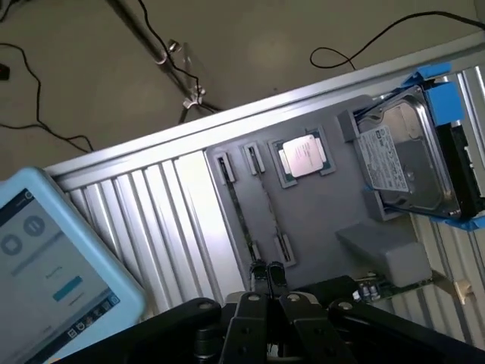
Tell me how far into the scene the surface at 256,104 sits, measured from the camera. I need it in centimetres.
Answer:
Around 35.6 cm.
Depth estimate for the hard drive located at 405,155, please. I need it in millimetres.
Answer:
Around 240 mm.
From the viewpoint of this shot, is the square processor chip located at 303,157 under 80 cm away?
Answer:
Yes.
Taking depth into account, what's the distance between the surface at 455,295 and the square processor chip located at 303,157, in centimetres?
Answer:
Around 18.7 cm.
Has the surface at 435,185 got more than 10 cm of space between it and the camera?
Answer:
Yes.
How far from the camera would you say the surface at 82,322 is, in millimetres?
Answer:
Around 330 mm.
